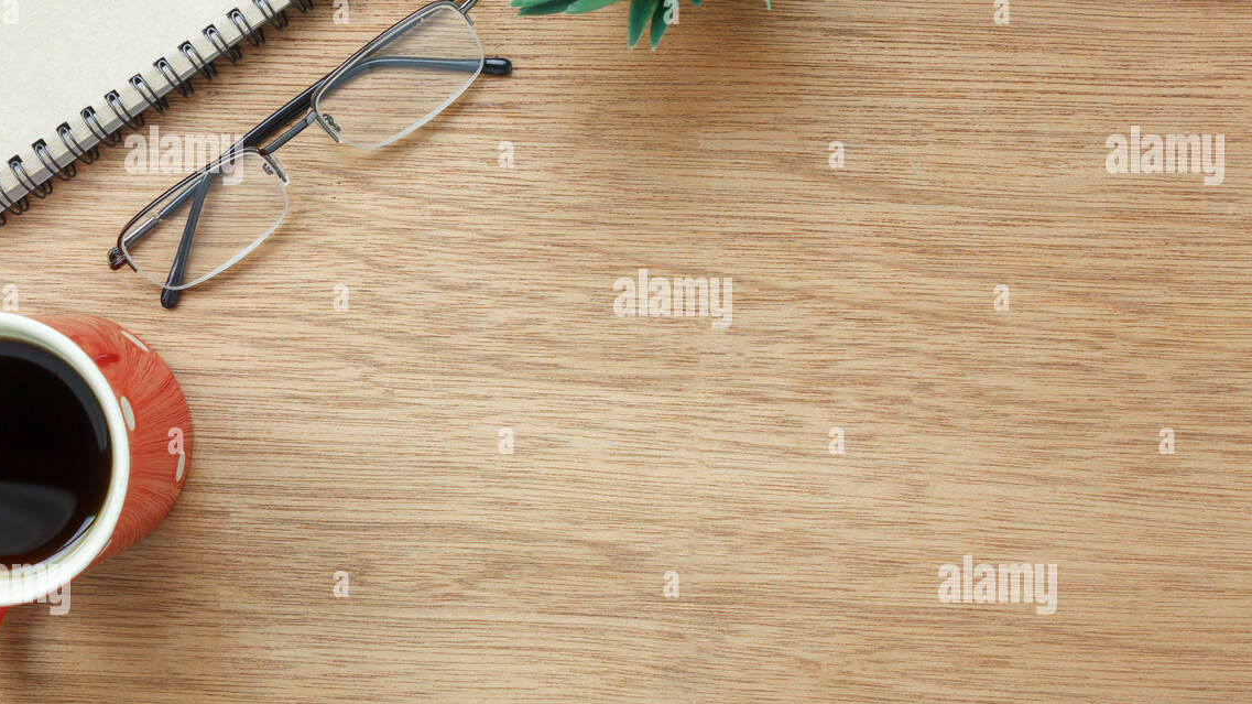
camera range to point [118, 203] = 13.9 in.
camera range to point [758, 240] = 14.0 in.
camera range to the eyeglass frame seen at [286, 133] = 14.0 in.
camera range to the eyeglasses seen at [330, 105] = 13.9 in.
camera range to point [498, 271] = 14.0 in.
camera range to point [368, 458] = 14.0 in.
